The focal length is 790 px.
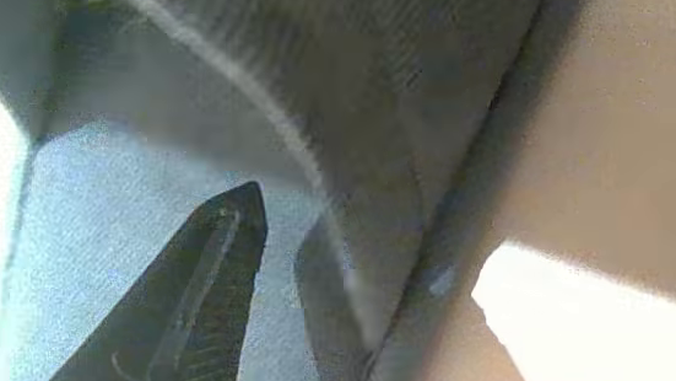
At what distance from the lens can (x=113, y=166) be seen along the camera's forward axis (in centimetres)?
16.2

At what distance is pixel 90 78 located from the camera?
0.164 meters

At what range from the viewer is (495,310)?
0.142 metres

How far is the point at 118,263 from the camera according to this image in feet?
0.516

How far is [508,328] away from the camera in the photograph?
0.140m

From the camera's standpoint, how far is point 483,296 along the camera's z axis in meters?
0.143

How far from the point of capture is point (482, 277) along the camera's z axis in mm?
143

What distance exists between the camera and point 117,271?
156mm
